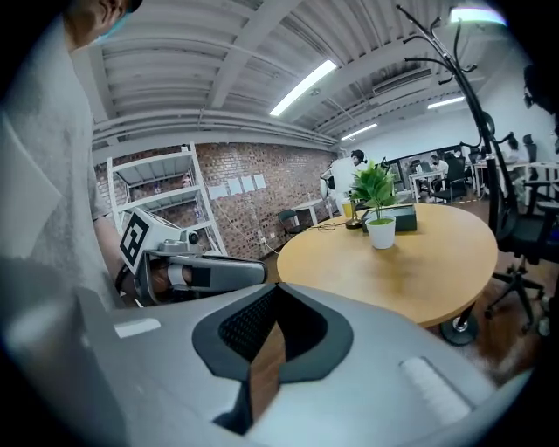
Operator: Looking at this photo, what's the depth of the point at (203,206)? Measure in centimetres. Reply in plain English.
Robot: The point at (203,206) lies at roughly 188.5 centimetres from the camera.
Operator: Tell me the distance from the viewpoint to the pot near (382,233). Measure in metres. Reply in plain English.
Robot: The distance from the camera to the pot near (382,233) is 0.389 metres.
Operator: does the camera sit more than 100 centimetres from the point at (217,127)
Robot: yes
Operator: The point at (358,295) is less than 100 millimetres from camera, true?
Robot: no
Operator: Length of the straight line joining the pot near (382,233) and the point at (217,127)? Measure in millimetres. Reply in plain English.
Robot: The distance separating the pot near (382,233) and the point at (217,127) is roughly 2617 millimetres.
